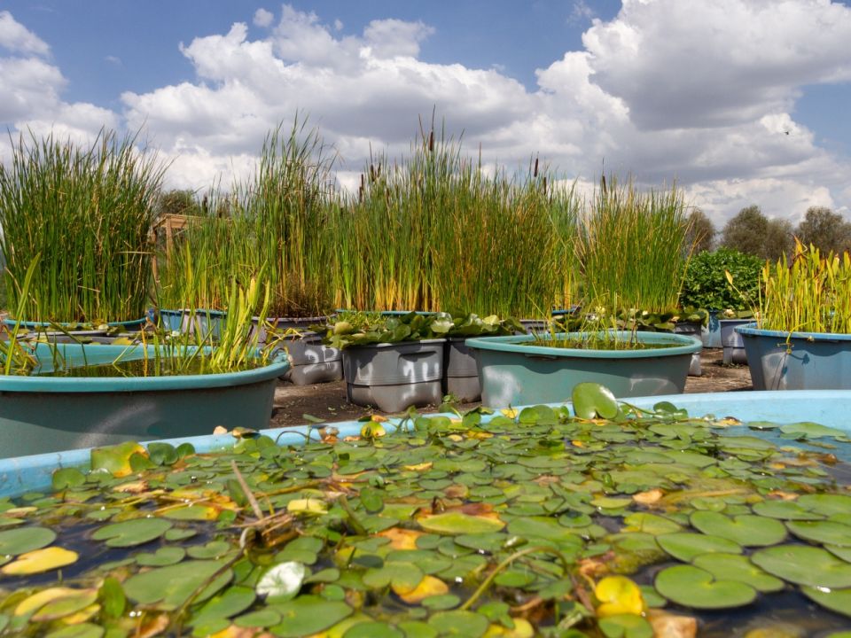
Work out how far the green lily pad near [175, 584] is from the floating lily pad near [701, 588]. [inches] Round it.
They're about 18 inches apart.
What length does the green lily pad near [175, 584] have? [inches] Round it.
4 inches, roughly.
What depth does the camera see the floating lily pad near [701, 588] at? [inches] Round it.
The depth is 32 inches.
